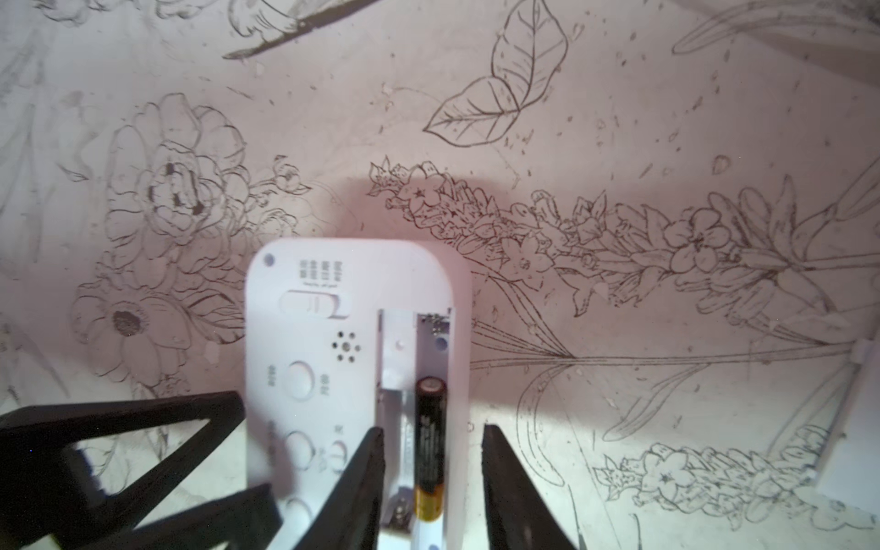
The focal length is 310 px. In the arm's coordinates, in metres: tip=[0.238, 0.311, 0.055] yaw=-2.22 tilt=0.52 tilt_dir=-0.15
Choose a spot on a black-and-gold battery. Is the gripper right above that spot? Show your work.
Black-and-gold battery: at (430, 438)
Where the gripper would land: (435, 443)
Error right in the picture ≈ -0.001 m
Error up in the picture ≈ 0.002 m
Picture right, in the arm's axes = (cos(yaw), sin(yaw)) = (cos(-2.22), sin(-2.22)) = (-0.605, -0.797)
Picture up, in the arm's axes = (-sin(yaw), cos(yaw)) = (0.797, -0.605)
Move = error right · picture right + error up · picture up = -0.001 · (-0.605, -0.797) + 0.002 · (0.797, -0.605) = (0.002, 0.000) m
Target = tip + move = (0.238, 0.311) + (0.002, 0.000) = (0.240, 0.311) m
Distance to move = √(0.002² + 0.000²) = 0.002 m
Lined up (within 0.02 m)? 0.002 < 0.02, so yes
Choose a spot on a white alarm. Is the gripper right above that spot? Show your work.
White alarm: at (309, 342)
Where the gripper would land: (435, 443)
Error right in the picture ≈ -0.042 m
Error up in the picture ≈ 0.029 m
Picture right, in the arm's axes = (cos(yaw), sin(yaw)) = (cos(-2.22), sin(-2.22)) = (-0.605, -0.797)
Picture up, in the arm's axes = (-sin(yaw), cos(yaw)) = (0.797, -0.605)
Move = error right · picture right + error up · picture up = -0.042 · (-0.605, -0.797) + 0.029 · (0.797, -0.605) = (0.049, 0.016) m
Target = tip + move = (0.238, 0.311) + (0.049, 0.016) = (0.287, 0.327) m
Distance to move = √(0.049² + 0.016²) = 0.052 m
Lined up (within 0.02 m)? 0.052 ≥ 0.02, so no
